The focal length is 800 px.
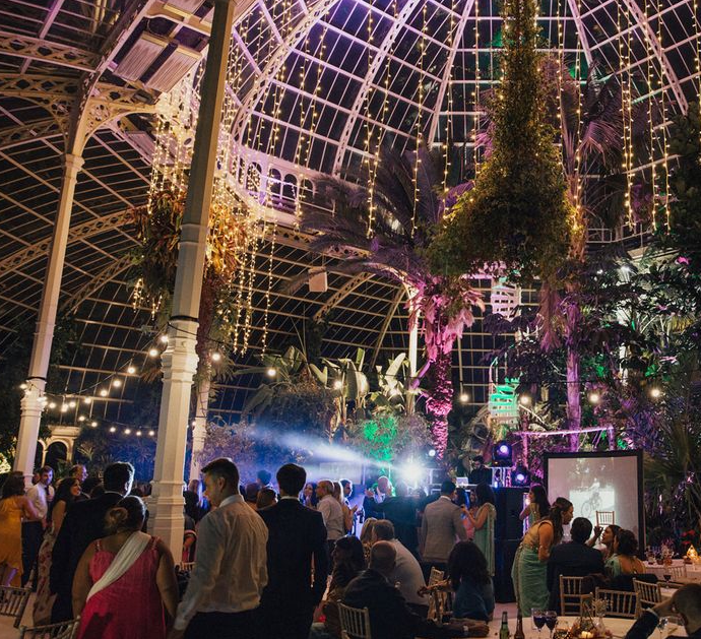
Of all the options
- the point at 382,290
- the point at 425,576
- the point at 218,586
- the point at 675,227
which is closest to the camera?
the point at 218,586

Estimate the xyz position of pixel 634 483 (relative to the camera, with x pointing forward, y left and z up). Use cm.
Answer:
(1134, -402, -232)

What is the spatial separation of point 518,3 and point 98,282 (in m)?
25.4

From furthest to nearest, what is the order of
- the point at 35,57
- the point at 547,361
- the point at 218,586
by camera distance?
the point at 547,361
the point at 35,57
the point at 218,586

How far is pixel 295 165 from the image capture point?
24007 mm

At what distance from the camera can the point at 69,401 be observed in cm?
3089

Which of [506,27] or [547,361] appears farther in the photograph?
[547,361]

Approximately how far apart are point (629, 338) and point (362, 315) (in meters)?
18.6

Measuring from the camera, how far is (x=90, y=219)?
25.1 metres

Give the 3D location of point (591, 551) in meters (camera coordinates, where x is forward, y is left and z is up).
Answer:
(6.73, -2.03, -1.95)

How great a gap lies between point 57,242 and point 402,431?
9.96m

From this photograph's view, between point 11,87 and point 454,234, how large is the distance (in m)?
10.5

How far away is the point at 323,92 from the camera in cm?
2360

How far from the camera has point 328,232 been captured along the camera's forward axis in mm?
17947

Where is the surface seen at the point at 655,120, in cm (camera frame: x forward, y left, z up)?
(2372, -898, 586)

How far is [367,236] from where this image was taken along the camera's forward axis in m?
16.6

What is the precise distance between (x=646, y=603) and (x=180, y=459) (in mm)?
4048

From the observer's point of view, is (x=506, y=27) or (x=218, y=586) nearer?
(x=218, y=586)

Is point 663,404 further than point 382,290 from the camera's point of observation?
No

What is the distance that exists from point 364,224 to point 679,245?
6.43 meters

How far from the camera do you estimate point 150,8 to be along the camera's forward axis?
1070 centimetres

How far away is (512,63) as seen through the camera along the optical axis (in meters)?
7.09

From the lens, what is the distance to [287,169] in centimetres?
2407
